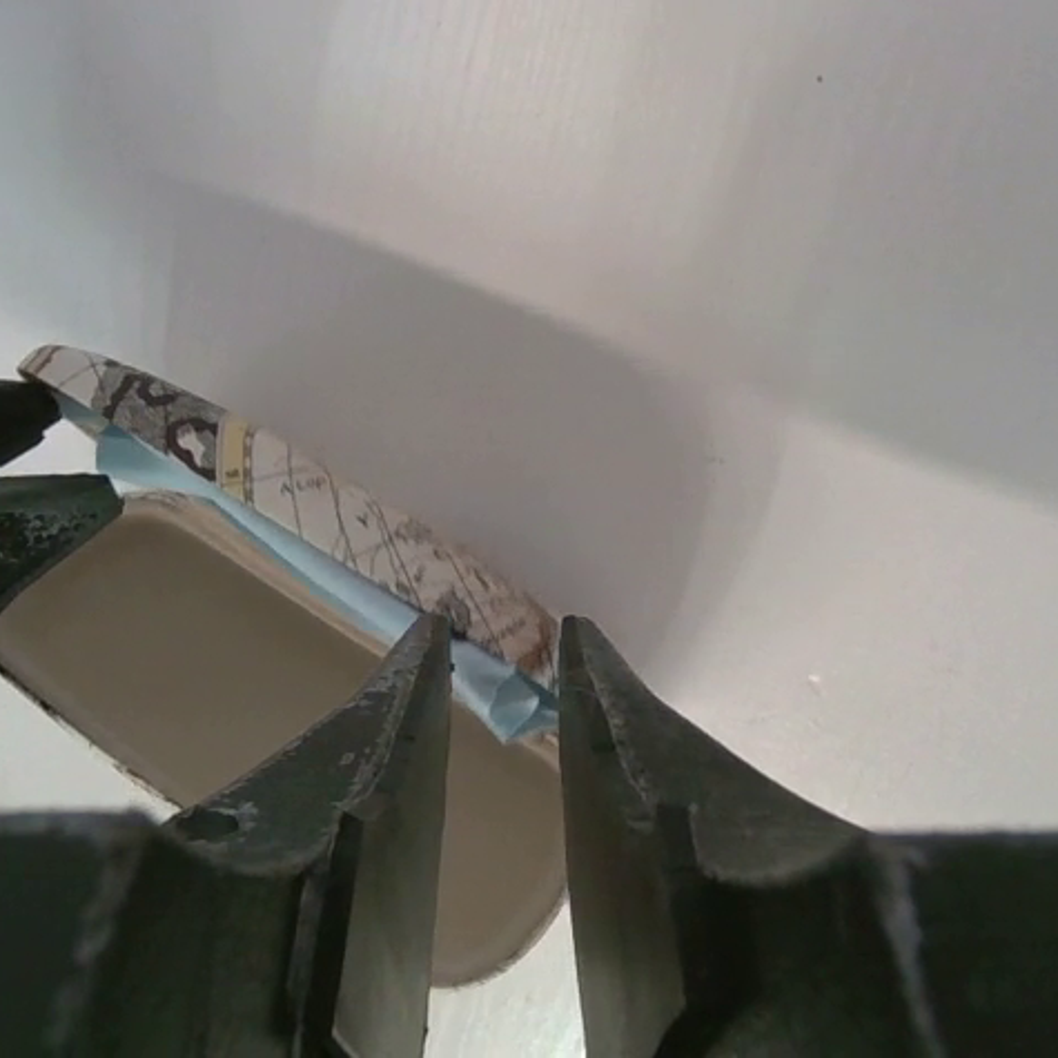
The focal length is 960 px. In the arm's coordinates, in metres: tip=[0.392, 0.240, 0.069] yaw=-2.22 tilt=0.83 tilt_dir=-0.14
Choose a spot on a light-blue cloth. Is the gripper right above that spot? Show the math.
Light-blue cloth: pixel (495, 689)
Spot straight below the gripper: (642, 554)
Gap right in the image: about -0.009 m
Gap up in the image: about -0.016 m
Image right, in the arm's axes = (cos(yaw), sin(yaw)) = (cos(-2.22), sin(-2.22)) = (-0.605, -0.797)
Image up, in the arm's axes = (-sin(yaw), cos(yaw)) = (0.797, -0.605)
Move = gap right * image right + gap up * image up = -0.009 * (-0.605, -0.797) + (-0.016) * (0.797, -0.605) = (-0.007, 0.017) m
Goal = tip + move = (0.392, 0.240) + (-0.007, 0.017) = (0.385, 0.257) m
Distance to move = sqrt((-0.007)^2 + 0.017^2) = 0.018 m
Lined up (within 0.02 m)? 0.018 < 0.02, so yes
